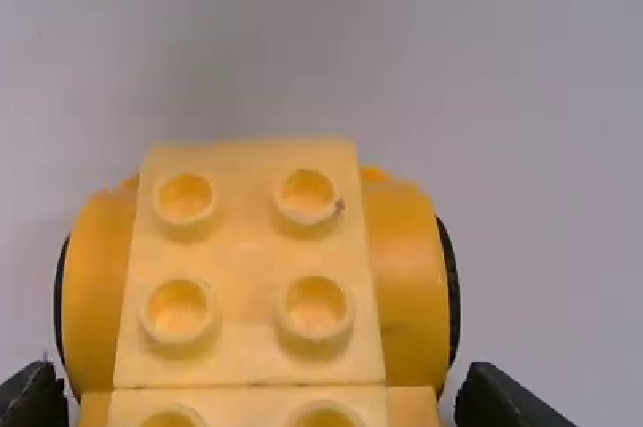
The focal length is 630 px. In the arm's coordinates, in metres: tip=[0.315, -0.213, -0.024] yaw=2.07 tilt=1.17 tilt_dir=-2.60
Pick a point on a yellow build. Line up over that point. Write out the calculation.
Yellow build: at (256, 317)
Going straight down, the gripper lands at: (256, 399)
Error right in the image: about 0.003 m
Error up in the image: about 0.001 m
Image right, in the arm's axes = (cos(yaw), sin(yaw)) = (cos(2.07), sin(2.07)) = (-0.479, 0.878)
Image up, in the arm's axes = (-sin(yaw), cos(yaw)) = (-0.878, -0.479)
Move = error right * image right + error up * image up = 0.003 * (-0.479, 0.878) + 0.001 * (-0.878, -0.479) = (-0.002, 0.002) m
Goal = tip + move = (0.315, -0.213) + (-0.002, 0.002) = (0.313, -0.211) m
Length of the move = sqrt((-0.002)^2 + 0.002^2) = 0.003 m
Lined up already (within 0.02 m)? 0.003 < 0.02, so yes
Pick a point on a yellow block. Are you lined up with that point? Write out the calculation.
Yellow block: at (251, 287)
Going straight down, the gripper lands at: (256, 399)
Error right in the image: about 0.002 m
Error up in the image: about 0.004 m
Image right, in the arm's axes = (cos(yaw), sin(yaw)) = (cos(2.07), sin(2.07)) = (-0.479, 0.878)
Image up, in the arm's axes = (-sin(yaw), cos(yaw)) = (-0.878, -0.479)
Move = error right * image right + error up * image up = 0.002 * (-0.479, 0.878) + 0.004 * (-0.878, -0.479) = (-0.004, 0.000) m
Goal = tip + move = (0.315, -0.213) + (-0.004, 0.000) = (0.311, -0.213) m
Length of the move = sqrt((-0.004)^2 + 0.000^2) = 0.004 m
Lined up (within 0.02 m)? 0.004 < 0.02, so yes
